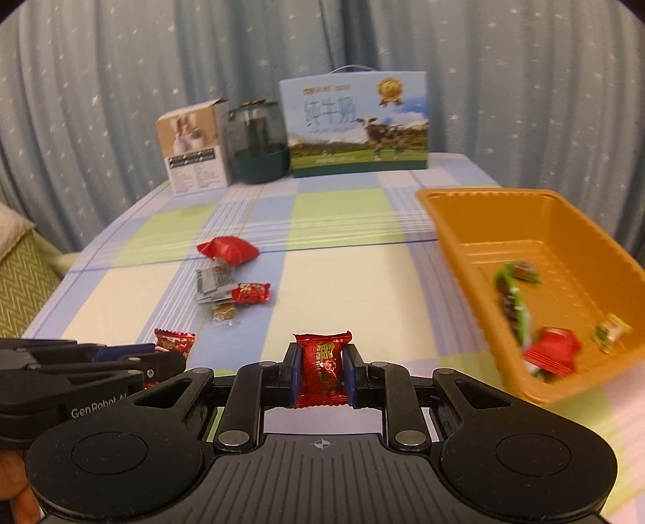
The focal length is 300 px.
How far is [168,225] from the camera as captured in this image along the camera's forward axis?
480 mm

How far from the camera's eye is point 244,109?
495 millimetres

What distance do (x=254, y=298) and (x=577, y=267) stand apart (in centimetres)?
37.1

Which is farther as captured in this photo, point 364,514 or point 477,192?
point 477,192

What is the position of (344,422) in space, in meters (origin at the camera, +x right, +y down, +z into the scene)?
(0.016, 0.100, 0.193)

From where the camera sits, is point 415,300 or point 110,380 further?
point 415,300

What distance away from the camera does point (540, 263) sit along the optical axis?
296mm

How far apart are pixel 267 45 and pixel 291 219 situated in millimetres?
573

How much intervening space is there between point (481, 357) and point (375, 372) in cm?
16.7

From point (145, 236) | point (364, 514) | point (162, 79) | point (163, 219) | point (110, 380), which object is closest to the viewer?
point (364, 514)

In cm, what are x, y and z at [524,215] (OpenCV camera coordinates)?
(26.1, -8.2, 32.0)

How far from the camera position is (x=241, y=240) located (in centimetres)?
35.7

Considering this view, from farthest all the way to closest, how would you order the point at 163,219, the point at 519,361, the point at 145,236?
1. the point at 163,219
2. the point at 145,236
3. the point at 519,361

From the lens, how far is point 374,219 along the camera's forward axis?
16.14 inches

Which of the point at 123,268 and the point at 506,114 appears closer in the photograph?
the point at 123,268

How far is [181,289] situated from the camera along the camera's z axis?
33.6 centimetres

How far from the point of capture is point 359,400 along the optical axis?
0.096 metres

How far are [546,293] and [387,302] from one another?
180mm

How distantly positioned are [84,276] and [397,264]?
0.485 m

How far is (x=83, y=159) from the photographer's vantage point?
77.0 cm

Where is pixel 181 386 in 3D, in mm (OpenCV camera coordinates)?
(-43, 33, 82)

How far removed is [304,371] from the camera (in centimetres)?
13.1

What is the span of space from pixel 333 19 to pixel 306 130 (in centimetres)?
31.1
